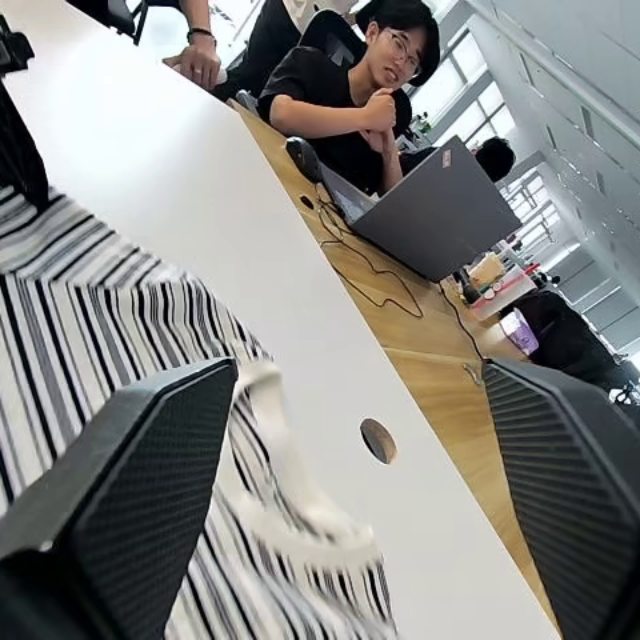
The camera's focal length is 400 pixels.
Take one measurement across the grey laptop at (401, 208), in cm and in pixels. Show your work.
Actual span ≈ 23.9 cm
Edge pixels: (362, 236), (475, 159)
Span in pixels = √((475 − 362)² + (236 − 159)²) = 137 px
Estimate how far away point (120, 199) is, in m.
0.34
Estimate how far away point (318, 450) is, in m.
0.32
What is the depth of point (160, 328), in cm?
27.5
